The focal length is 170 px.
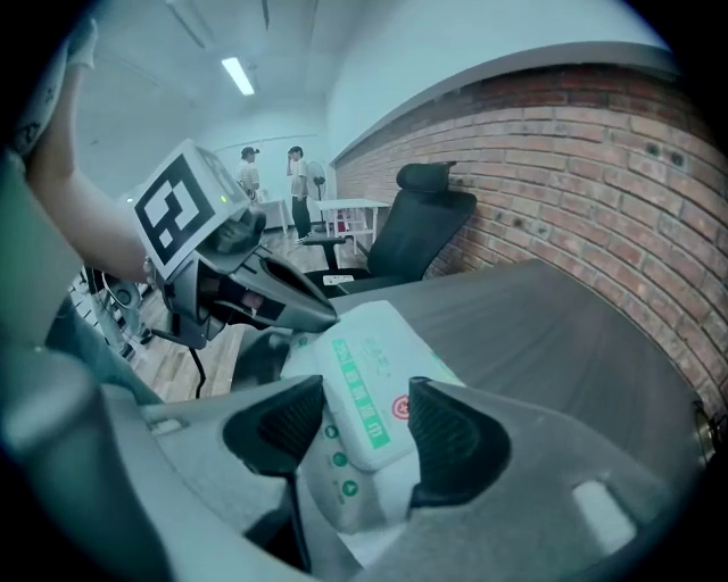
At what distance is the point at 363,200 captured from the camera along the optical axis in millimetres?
1782

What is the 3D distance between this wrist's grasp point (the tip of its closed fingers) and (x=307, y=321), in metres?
0.066

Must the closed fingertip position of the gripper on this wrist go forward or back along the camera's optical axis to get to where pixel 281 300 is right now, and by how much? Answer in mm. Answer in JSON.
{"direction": "forward", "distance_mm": 24}

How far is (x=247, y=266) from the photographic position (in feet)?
0.402

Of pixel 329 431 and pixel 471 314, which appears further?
pixel 471 314

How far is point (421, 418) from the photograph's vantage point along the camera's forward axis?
0.291ft

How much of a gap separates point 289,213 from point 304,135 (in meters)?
1.806

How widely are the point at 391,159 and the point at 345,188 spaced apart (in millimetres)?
1934

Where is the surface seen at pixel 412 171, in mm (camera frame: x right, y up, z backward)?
(238, 615, -754)

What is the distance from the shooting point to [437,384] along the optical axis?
89 millimetres

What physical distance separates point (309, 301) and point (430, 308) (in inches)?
6.70

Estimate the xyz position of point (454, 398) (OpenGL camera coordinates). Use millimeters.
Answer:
(42, -51, -68)

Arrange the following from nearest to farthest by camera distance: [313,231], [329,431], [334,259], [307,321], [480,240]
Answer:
[329,431]
[307,321]
[480,240]
[334,259]
[313,231]

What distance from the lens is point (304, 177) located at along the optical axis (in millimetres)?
2680

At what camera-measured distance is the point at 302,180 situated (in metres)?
2.678

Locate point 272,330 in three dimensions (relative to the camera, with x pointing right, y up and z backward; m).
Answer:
(-0.120, -0.050, -0.202)

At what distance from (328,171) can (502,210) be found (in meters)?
4.061

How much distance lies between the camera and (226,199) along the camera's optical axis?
101mm

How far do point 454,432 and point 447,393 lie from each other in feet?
0.063

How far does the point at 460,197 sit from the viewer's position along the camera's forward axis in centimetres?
64.5

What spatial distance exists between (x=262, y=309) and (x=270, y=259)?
6.0 cm

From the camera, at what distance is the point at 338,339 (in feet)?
0.468

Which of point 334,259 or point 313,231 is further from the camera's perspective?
point 313,231

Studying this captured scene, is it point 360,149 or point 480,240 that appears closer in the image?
point 480,240

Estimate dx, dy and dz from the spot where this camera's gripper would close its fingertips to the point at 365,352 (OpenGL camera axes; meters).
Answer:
(0.007, 0.004, -0.025)

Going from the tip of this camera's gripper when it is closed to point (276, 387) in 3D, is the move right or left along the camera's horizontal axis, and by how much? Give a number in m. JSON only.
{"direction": "left", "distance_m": 0.042}

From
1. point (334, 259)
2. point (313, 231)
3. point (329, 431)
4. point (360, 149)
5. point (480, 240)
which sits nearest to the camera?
point (329, 431)
